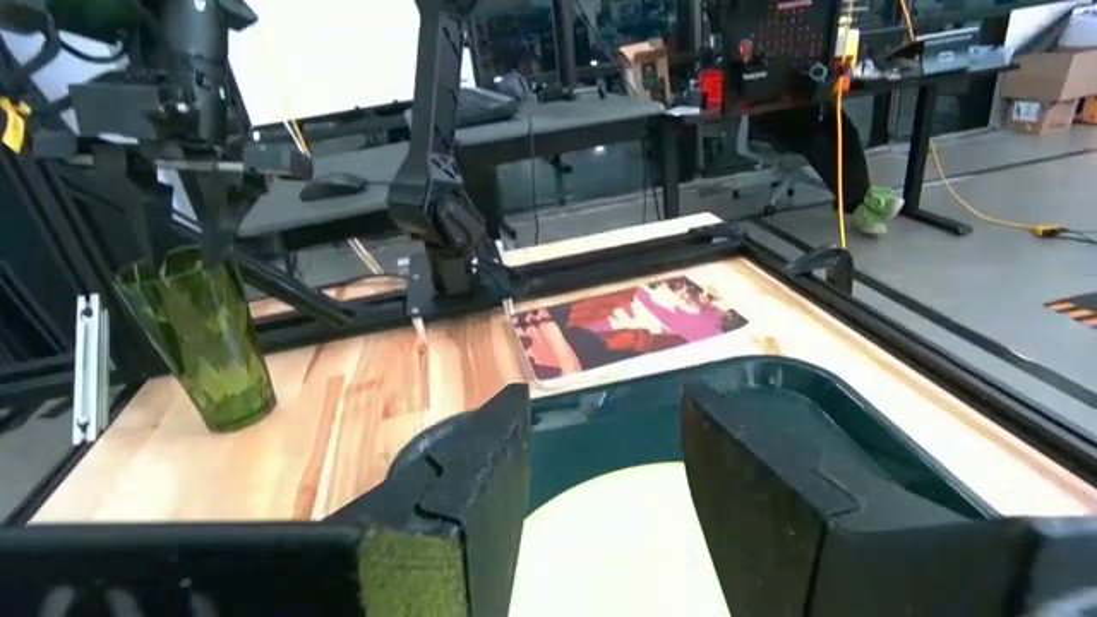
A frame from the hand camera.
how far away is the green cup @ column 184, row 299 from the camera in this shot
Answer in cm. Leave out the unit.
45.0
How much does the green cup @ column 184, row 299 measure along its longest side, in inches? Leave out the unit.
6.4
